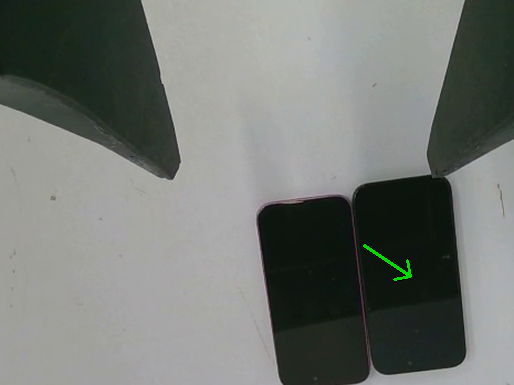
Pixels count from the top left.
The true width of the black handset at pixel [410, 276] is 72 mm.
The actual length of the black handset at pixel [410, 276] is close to 152 mm.
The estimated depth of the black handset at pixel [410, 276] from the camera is 329 mm.
